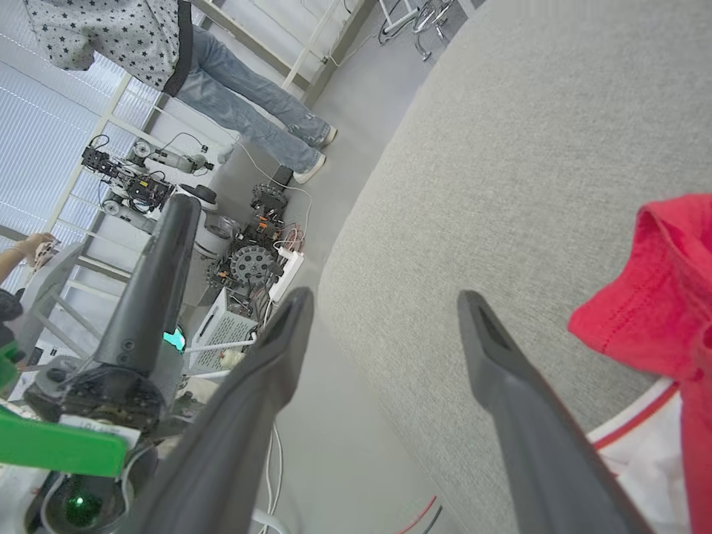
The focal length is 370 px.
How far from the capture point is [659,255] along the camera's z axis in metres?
0.15

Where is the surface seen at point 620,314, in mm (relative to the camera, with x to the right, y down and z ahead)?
(112, 20, 147)

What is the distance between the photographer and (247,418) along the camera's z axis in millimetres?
71

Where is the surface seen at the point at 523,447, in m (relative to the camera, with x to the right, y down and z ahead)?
(0.031, 0.033, 0.065)

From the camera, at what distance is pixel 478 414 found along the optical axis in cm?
22.7

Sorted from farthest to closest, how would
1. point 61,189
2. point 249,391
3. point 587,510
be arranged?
point 61,189
point 249,391
point 587,510

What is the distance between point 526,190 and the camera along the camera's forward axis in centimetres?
24.9

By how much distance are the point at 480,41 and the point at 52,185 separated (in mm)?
2823

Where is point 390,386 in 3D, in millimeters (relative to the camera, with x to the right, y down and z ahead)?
(30, 106, 320)

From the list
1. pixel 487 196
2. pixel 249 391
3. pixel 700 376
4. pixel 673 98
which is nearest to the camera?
pixel 249 391

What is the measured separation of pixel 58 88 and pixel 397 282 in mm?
2791

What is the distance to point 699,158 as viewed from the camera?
0.16m

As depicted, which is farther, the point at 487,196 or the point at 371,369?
the point at 371,369

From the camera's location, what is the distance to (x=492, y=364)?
78 mm

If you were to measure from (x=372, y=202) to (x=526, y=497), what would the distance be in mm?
433

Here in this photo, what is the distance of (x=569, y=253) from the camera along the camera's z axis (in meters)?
0.20

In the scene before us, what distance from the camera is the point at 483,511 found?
206 mm

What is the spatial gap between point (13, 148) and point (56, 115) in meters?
0.32

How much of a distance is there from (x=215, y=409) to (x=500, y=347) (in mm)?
61

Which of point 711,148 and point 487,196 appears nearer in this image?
point 711,148

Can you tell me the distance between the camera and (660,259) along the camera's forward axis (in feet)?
0.48

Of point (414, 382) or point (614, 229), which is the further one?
point (414, 382)

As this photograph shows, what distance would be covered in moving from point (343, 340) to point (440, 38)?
154.8cm
